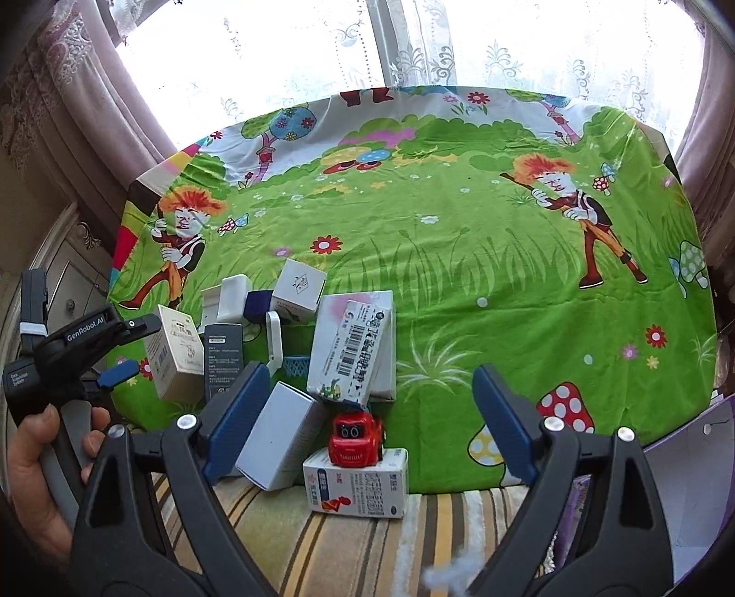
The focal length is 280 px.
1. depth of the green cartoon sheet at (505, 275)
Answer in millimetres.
261 mm.
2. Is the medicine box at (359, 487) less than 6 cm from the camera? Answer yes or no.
No.
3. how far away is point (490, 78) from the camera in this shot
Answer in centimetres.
45 cm.
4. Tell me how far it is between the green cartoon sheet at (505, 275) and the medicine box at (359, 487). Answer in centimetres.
23 cm.
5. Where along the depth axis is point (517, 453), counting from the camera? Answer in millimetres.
66 mm.
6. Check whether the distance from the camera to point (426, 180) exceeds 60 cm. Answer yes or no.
No.
